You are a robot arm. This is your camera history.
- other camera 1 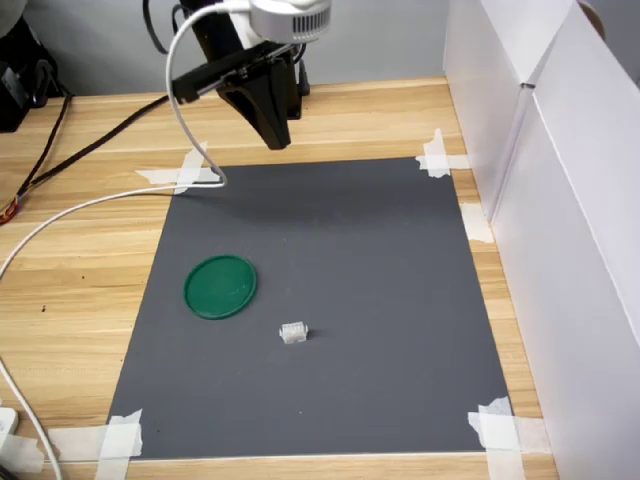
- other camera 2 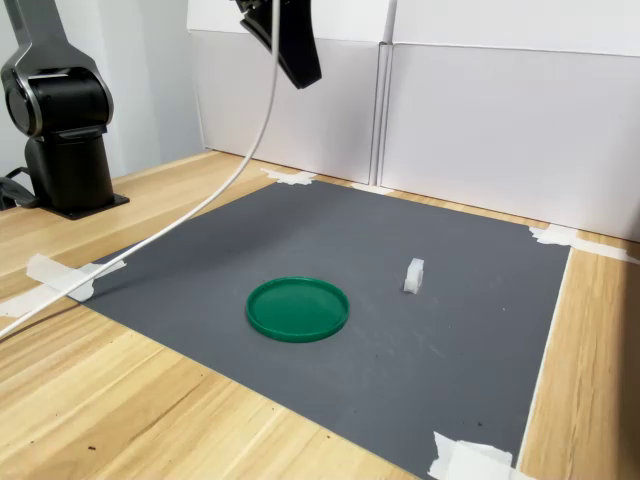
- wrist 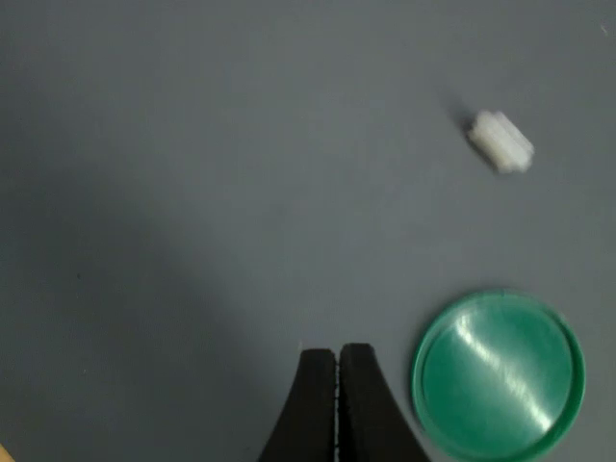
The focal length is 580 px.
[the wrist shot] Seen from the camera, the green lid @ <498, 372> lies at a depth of 0.296 m.
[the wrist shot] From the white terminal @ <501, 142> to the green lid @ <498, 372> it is 0.115 m.
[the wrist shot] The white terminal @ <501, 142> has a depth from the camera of 0.273 m.
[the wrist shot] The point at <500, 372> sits 0.296 m from the camera.
